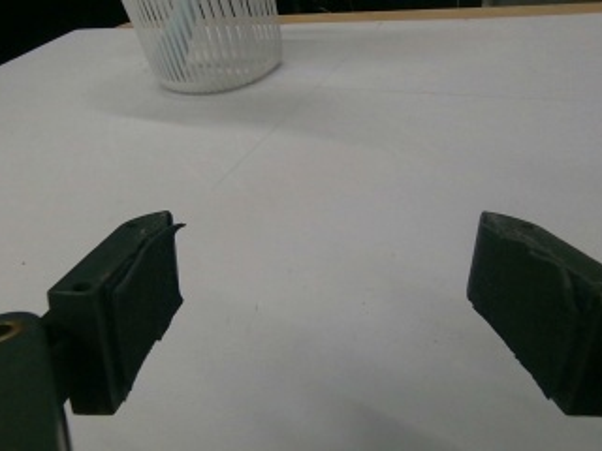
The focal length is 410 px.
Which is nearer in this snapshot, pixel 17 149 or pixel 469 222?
pixel 469 222

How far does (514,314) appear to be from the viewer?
85 mm

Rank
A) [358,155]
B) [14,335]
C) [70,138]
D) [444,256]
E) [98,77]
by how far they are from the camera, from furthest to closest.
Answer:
[98,77] → [70,138] → [358,155] → [444,256] → [14,335]

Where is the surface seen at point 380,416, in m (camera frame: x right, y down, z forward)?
(0.025, 0.061, 0.130)

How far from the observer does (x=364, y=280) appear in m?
0.172

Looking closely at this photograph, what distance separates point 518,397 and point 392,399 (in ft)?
0.126

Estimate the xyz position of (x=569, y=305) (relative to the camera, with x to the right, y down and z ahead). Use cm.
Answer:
(4.6, 1.4, 7.0)

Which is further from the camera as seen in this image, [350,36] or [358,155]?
[350,36]

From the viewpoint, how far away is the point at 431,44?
13.61 inches

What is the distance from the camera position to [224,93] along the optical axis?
342 mm

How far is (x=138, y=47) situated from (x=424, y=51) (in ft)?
1.137

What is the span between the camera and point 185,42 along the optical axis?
312mm

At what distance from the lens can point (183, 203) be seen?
23.3cm

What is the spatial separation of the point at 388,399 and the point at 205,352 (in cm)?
7.0

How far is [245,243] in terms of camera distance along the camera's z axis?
0.657 feet

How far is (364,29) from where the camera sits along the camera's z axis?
15.80 inches

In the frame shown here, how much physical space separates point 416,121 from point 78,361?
23.6cm

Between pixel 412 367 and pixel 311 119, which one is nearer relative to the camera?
pixel 412 367

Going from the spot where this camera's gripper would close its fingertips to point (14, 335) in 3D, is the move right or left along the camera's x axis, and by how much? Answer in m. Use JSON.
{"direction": "left", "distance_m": 0.049}

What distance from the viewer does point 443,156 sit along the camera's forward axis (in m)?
0.225

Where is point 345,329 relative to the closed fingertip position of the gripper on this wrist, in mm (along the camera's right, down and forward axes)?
(11, 33, 43)

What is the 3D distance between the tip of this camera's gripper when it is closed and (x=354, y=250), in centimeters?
7.5

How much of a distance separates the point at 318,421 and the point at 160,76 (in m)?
0.325

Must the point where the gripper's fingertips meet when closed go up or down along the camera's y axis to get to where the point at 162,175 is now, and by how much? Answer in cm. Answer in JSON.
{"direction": "up", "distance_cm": 3.8}

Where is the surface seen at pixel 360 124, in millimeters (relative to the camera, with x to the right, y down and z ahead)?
(38, -65, 266)

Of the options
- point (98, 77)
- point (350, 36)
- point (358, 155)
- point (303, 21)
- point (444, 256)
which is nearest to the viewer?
point (444, 256)

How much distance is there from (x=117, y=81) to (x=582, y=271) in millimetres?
442
